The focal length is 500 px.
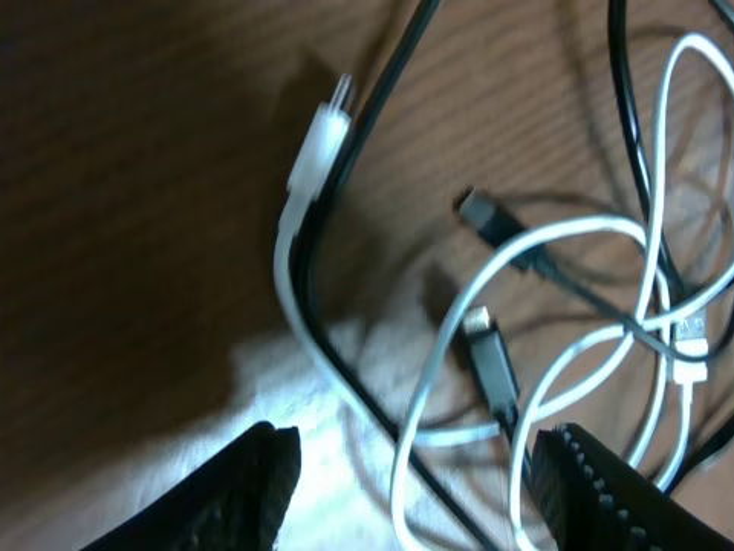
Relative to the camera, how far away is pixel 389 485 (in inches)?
5.10

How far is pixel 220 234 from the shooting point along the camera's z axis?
102 mm

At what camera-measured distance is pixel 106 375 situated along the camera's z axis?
99mm

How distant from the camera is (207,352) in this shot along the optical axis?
0.10 m

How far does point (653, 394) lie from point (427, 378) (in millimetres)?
101

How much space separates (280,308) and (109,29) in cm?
5.9

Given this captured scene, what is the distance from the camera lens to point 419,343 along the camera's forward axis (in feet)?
0.41

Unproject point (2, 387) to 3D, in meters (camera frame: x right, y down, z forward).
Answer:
(-0.063, 0.020, 0.093)

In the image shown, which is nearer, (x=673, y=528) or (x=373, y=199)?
(x=673, y=528)

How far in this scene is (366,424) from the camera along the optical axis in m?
0.12

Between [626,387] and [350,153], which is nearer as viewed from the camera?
[350,153]

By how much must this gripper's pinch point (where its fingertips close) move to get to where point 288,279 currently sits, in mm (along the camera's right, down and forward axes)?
(-25, -33, 13)

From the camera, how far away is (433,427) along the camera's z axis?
0.432 feet

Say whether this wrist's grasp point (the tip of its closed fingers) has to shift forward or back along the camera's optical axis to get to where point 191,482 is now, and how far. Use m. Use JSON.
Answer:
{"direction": "back", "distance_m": 0.023}

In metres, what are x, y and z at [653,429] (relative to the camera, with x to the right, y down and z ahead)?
(0.105, 0.057, 0.172)

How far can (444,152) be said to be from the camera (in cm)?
11.7

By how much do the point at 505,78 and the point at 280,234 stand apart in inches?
2.64

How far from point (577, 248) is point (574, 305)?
17 millimetres

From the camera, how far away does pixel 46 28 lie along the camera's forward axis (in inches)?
3.36

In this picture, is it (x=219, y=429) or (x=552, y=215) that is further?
(x=552, y=215)

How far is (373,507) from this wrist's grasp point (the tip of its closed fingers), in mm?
44

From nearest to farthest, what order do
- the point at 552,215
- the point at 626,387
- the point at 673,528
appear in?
the point at 673,528, the point at 552,215, the point at 626,387

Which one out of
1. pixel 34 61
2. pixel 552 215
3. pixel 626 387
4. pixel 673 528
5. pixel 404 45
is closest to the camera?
pixel 673 528

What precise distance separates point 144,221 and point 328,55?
0.159 feet

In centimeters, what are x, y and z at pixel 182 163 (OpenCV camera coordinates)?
(-3.4, -2.1, 9.6)

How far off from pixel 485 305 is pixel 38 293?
97 millimetres

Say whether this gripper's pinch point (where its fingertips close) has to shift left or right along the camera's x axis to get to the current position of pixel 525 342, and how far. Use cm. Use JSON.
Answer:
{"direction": "right", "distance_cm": 3.7}
